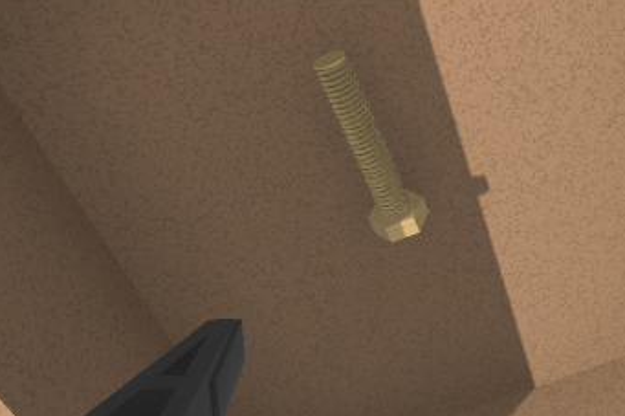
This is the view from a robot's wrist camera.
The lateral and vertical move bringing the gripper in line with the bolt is 20 millimetres left and 15 millimetres up.
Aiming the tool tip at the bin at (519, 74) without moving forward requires 24 millimetres right and 34 millimetres up.
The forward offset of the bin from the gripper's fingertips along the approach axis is 87 millimetres.
